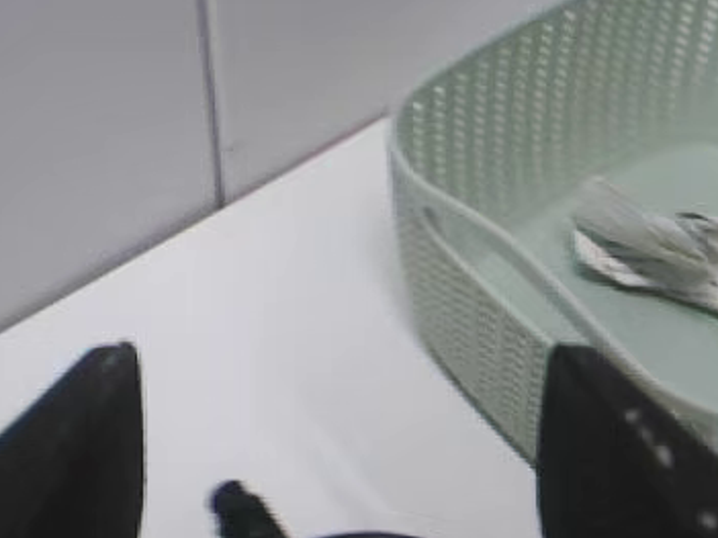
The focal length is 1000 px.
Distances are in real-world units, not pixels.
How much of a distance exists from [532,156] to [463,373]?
102 mm

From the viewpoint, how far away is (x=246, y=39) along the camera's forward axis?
0.366 m

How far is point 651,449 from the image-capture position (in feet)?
0.313

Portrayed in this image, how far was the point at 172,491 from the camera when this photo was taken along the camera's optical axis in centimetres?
32.6

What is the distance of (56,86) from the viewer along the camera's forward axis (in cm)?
31.7

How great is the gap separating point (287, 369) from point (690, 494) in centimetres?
27.7

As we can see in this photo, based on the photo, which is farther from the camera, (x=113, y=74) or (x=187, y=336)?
(x=187, y=336)

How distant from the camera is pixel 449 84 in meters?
0.344

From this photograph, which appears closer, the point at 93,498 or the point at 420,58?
the point at 93,498

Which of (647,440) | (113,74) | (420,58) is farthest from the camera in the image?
(420,58)

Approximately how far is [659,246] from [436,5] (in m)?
0.149

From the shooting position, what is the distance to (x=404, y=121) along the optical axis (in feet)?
1.074

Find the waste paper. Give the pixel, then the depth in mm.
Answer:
(694,269), 372 mm

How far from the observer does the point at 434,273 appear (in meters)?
0.319

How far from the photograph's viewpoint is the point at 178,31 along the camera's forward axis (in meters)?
0.340

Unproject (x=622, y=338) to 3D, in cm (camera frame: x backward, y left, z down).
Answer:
(-37.4, -9.5, 2.4)

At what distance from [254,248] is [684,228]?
0.525 feet

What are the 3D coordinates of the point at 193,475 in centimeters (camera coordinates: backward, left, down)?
(-33.0, 5.3, 6.5)
